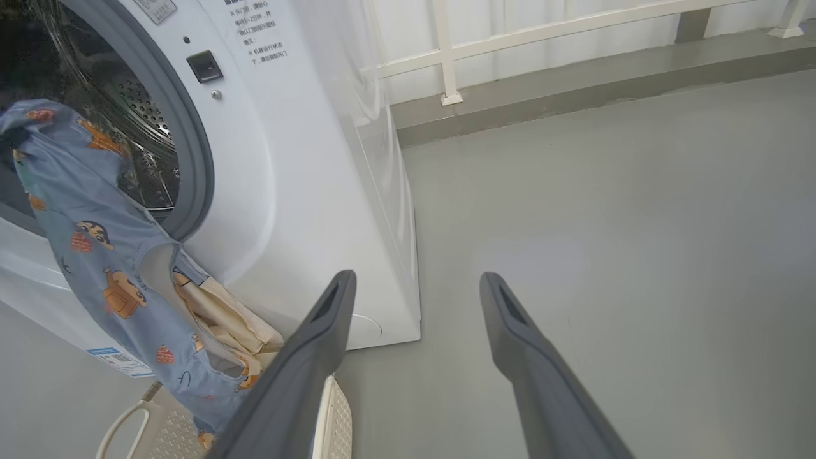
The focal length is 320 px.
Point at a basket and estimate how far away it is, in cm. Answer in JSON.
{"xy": [335, 415], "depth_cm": 35.5}
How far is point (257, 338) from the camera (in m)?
0.425
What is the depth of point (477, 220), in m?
0.694
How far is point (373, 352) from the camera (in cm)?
51.7
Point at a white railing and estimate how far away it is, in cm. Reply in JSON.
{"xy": [447, 58], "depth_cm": 94.5}
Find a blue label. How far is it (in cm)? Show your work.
Pixel: (118, 359)
Endpoints: (99, 348), (149, 376)
Size in the image = √((149 - 99)² + (376 - 348)²) = 57 px
Actual size ≈ 9.9 cm
Distance from the camera = focal length × actual size / size in the image = 320 × 9.9 / 57 = 55.6 cm
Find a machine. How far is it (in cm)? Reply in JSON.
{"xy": [305, 159], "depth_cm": 28.4}
